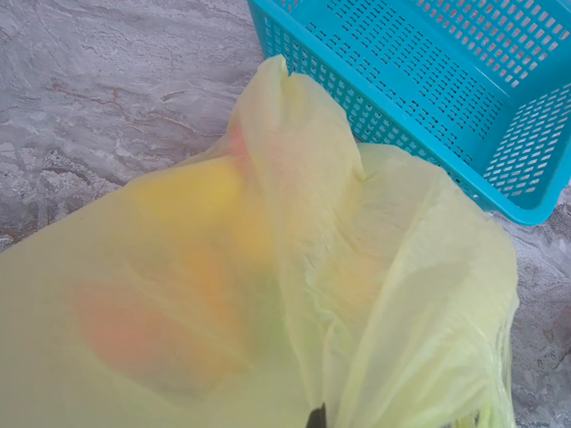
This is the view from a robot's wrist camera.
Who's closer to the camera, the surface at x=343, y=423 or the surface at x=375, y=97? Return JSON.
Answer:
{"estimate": "surface at x=343, y=423"}
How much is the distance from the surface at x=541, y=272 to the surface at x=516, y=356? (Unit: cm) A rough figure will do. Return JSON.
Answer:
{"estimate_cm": 10}
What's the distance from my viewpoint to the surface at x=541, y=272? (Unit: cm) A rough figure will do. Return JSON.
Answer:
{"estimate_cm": 36}
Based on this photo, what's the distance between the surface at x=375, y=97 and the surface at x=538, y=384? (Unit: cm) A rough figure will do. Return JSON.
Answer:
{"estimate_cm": 34}
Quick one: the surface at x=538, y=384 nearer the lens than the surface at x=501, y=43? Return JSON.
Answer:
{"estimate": true}
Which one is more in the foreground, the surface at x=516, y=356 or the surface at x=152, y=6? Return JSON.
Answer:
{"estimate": "surface at x=516, y=356"}
